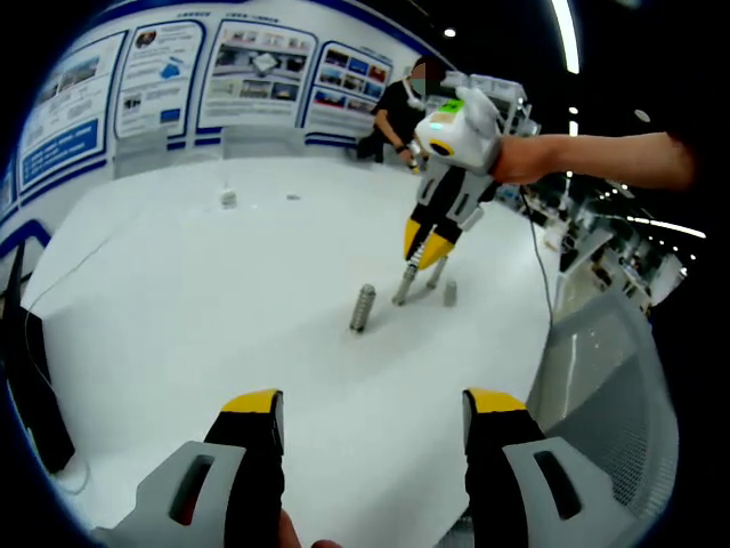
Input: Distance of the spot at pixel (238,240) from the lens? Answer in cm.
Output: 34.3
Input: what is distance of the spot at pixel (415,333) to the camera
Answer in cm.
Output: 27.6
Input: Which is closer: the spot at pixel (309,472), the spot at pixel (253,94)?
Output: spot at pixel (309,472)
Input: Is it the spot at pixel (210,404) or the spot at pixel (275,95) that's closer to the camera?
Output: spot at pixel (210,404)
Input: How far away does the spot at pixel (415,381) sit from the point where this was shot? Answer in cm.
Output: 22.1
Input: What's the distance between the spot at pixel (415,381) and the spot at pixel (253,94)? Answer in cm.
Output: 228.1
